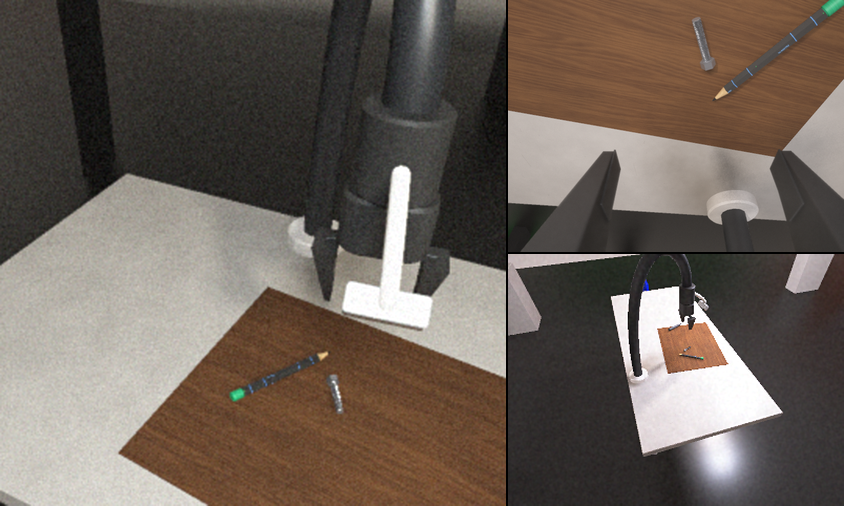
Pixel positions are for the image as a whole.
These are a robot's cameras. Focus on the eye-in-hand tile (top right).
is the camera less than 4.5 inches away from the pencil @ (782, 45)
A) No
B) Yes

A)

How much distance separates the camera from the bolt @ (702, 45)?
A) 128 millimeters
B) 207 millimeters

B)

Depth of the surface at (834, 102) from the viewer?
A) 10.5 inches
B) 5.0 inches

A)

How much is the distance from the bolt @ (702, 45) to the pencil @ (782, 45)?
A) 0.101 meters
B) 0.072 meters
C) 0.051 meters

B)

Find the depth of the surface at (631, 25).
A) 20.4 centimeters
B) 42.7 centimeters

A)

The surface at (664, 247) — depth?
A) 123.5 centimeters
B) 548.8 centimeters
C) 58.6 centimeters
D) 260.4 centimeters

D)

